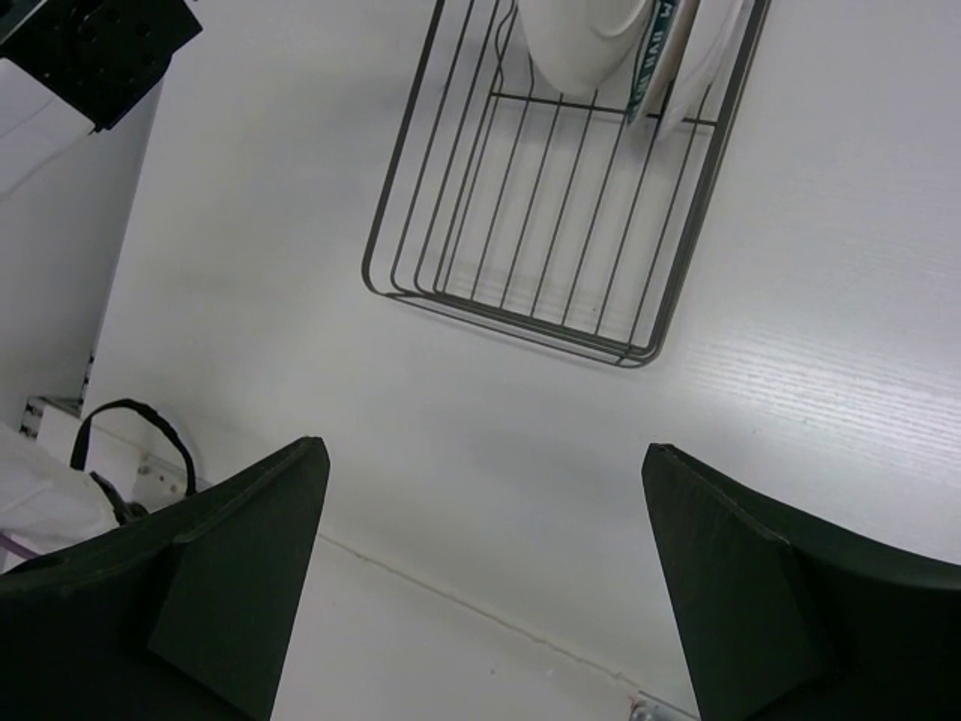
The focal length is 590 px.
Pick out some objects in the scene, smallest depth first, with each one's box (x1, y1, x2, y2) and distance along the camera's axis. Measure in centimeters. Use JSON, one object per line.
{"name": "white plate", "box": [659, 0, 743, 138], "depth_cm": 35.3}
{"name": "white plate", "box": [518, 0, 653, 95], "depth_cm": 39.3}
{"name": "black wire dish rack", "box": [362, 0, 770, 368], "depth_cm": 55.6}

